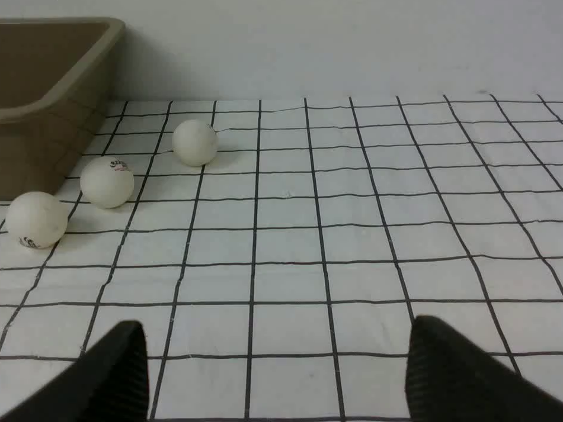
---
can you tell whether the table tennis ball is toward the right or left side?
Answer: Left
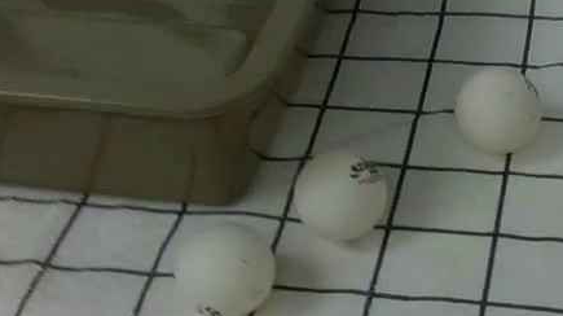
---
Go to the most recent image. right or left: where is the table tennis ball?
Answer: Right
